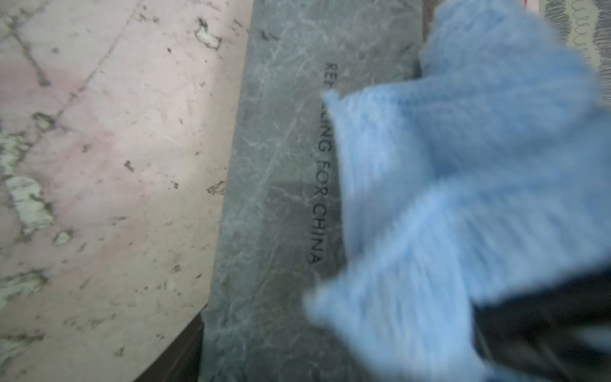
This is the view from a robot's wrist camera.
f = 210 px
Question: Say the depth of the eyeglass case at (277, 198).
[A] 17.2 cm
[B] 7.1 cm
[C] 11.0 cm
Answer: [B]

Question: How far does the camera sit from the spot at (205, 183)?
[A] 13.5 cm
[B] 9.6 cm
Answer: [B]

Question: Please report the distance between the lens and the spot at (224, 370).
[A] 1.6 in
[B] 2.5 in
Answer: [B]

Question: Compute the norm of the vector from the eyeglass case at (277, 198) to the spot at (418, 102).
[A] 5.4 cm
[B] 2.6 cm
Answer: [A]

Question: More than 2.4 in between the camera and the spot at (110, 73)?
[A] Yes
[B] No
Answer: [A]

